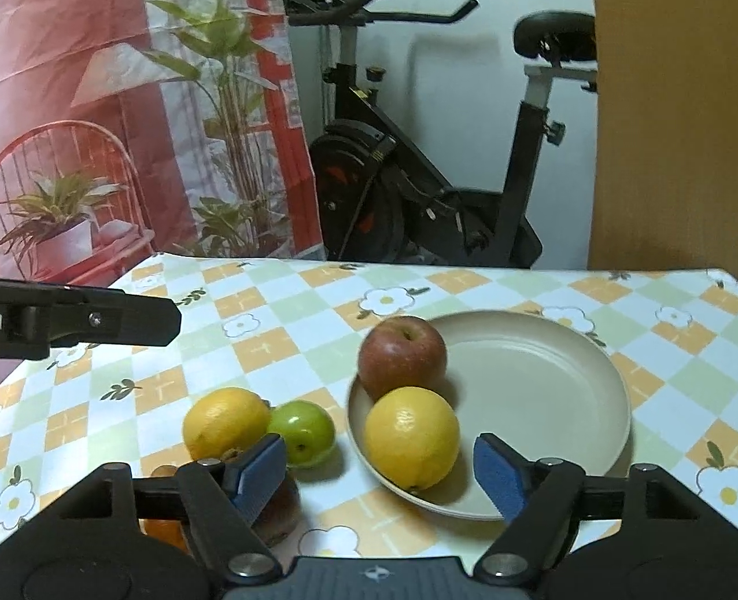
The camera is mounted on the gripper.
please estimate depth for point (543, 404)
A rough figure will do.
around 28 centimeters
Which one is closer to the lens, point (291, 393) or point (291, 349), in this image?
point (291, 393)
Need depth of point (660, 182) from the camera. A rough figure will do.
around 43 centimeters
At what distance from the camera does point (660, 269) appear? A rough figure will do.
around 48 centimeters
